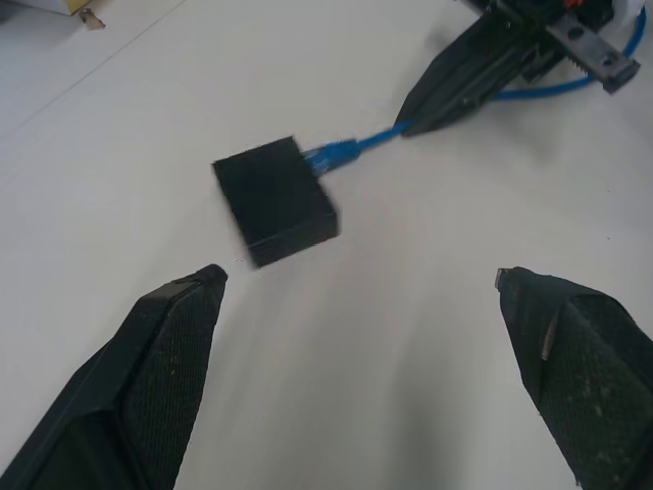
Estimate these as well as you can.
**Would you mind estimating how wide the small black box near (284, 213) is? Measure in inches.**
roughly 1.6 inches

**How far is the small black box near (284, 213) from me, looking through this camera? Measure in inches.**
roughly 7.1 inches

